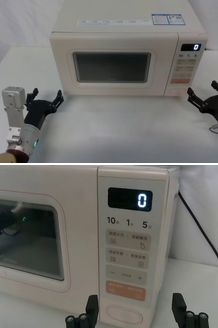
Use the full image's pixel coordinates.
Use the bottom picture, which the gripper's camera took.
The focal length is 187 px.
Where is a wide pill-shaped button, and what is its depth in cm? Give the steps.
Position in the image: (124, 314)
Opposite edges: (106, 310), (142, 319)
Size in pixels = √((142 - 106)² + (319 - 310)²) = 37 px
Physical size ≈ 5.7 cm
Distance from the camera = focal length · physical size / size in pixels = 187 · 5.7 / 37 = 28.8 cm
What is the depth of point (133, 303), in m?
0.270
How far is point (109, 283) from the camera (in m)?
0.269
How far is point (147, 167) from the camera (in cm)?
21.3
